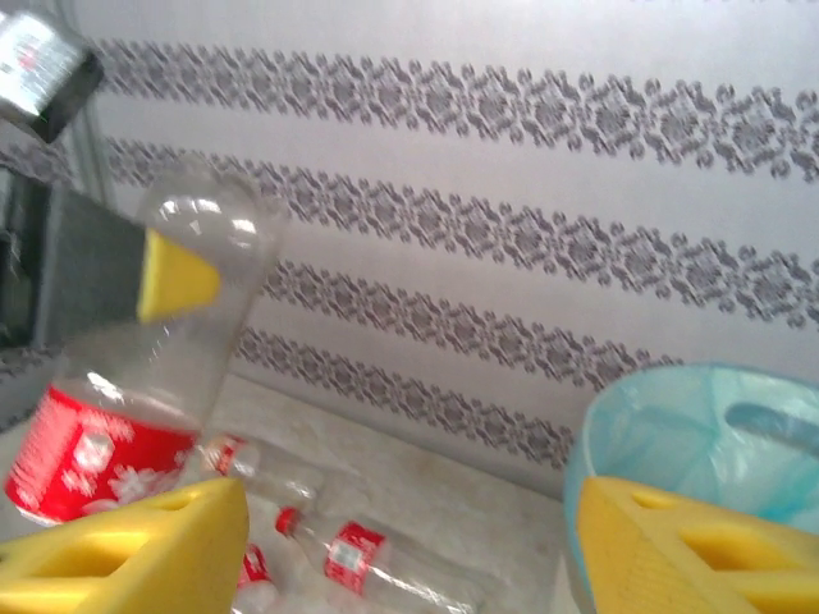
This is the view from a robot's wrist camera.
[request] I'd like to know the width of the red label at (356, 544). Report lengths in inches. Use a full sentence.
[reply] The breadth of the red label at (356, 544) is about 1.8 in.
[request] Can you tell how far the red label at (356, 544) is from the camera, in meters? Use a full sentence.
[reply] The estimated depth of the red label at (356, 544) from the camera is 0.518 m.
